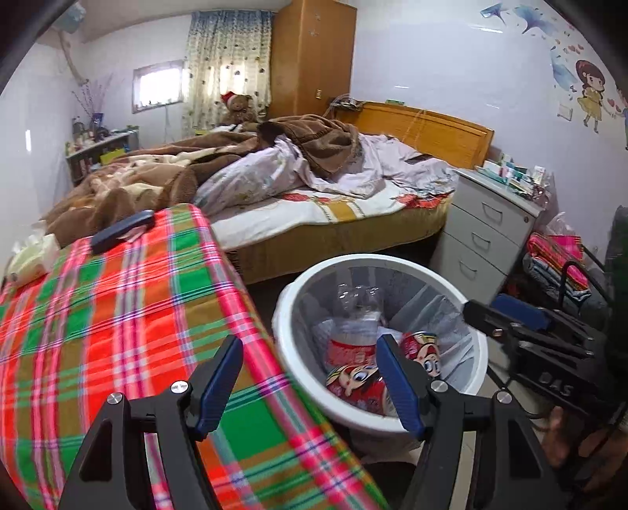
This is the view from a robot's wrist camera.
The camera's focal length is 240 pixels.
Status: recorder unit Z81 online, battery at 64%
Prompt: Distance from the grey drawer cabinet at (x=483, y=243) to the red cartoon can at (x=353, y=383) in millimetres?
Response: 918

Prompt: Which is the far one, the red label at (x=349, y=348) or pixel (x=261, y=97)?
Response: pixel (x=261, y=97)

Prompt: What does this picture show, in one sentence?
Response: It shows a cluttered bedroom seen from a gripper-mounted camera, with a plaid-covered table and a lined white bin in front of an unmade bed.

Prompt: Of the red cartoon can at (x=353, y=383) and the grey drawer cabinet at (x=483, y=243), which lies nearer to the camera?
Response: red cartoon can

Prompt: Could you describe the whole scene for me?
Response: This is a bedroom with an unmade bed piled with brown blankets, a grey set of drawers beside it and a curtained window at the back. In the foreground, a table with a bright plaid cloth stands next to a white bin holding discarded packaging. Black gripper jaws with blue pads reach in from the bottom of the view.

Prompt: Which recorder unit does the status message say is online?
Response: Unit Z81

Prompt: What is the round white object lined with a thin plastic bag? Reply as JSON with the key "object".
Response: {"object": "trash bin"}

